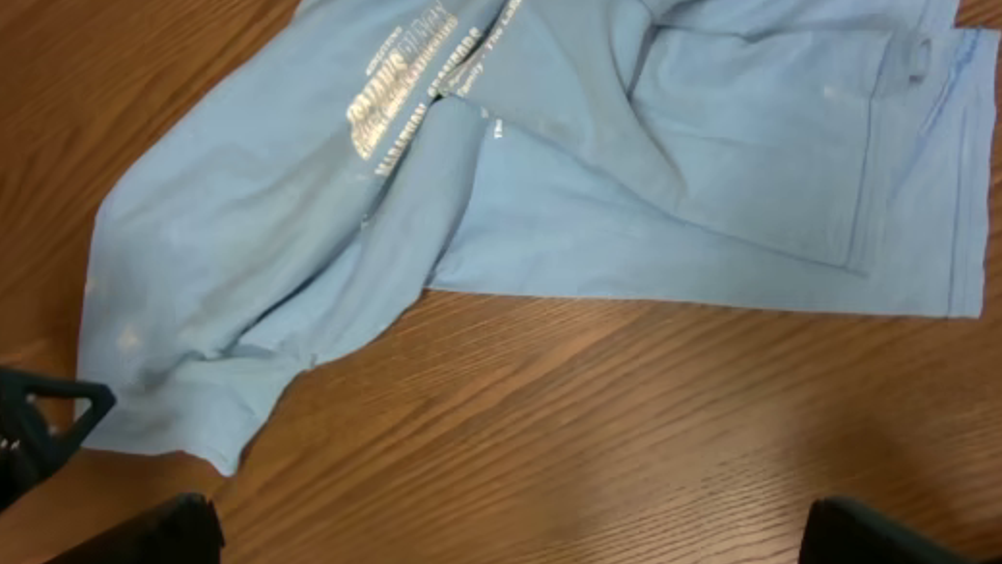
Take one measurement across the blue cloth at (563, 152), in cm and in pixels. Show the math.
Real span ≈ 58.7 cm
Endpoints: (93, 252), (994, 62)
Span in the image = √((994 − 93)² + (252 − 62)²) = 921 px
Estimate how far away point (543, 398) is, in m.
0.401
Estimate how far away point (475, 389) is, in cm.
41.1
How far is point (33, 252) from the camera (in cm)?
48.2
